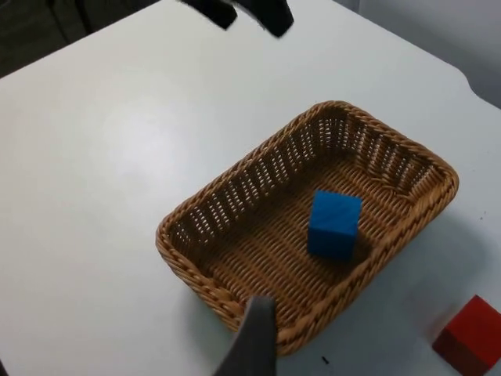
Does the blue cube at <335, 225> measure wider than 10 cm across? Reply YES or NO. NO.
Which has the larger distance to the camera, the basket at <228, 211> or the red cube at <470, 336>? The basket.
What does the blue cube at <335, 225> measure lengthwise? About 7.4 cm.
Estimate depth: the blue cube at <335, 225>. About 49.1 cm.
